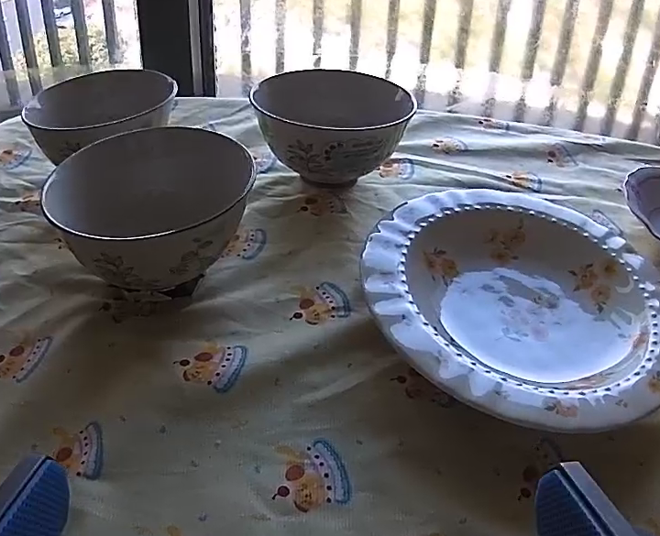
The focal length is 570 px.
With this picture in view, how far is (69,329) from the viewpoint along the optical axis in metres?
0.308

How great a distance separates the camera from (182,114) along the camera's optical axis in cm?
54.1

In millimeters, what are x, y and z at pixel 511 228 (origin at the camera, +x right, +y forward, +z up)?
(127, 382, 28)

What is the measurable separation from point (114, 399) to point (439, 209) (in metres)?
0.237

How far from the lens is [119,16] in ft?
6.519

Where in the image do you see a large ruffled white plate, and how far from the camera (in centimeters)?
[522, 308], 34.2 centimeters

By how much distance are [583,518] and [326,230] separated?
1.065 feet

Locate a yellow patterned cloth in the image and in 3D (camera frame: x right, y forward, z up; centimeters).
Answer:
[292,390], at (-1.9, 28.7, -6.3)

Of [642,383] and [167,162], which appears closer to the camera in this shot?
[642,383]

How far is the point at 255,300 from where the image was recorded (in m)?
0.337

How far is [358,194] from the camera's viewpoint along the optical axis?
0.441m

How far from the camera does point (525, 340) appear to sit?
0.320 meters

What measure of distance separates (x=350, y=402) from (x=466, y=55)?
610mm

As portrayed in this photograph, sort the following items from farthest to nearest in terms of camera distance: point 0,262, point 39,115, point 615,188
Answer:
point 615,188 > point 39,115 > point 0,262

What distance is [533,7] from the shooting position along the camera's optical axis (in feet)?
2.244

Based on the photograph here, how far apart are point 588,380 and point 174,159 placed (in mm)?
287

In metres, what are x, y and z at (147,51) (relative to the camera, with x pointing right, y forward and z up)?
(-0.234, 0.670, 0.285)

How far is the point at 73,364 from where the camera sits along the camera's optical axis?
0.941ft

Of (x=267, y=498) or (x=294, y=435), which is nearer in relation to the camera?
(x=267, y=498)
